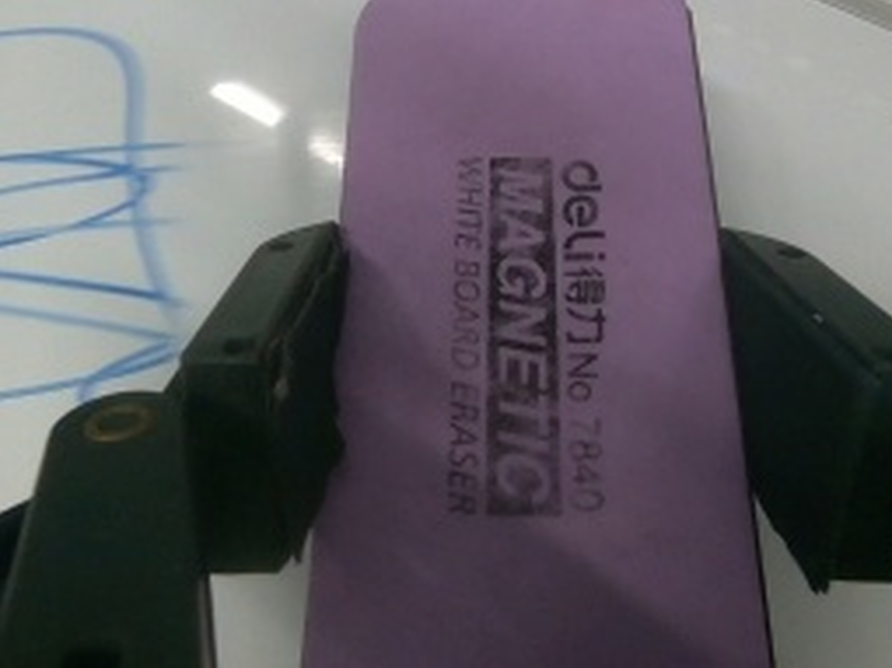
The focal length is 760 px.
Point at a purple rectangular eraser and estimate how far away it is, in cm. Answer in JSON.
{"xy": [536, 536], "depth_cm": 7.6}
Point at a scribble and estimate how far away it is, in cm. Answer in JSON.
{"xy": [110, 169], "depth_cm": 13.8}
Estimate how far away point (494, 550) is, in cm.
7.6
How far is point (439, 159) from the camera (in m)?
0.092
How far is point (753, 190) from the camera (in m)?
0.135
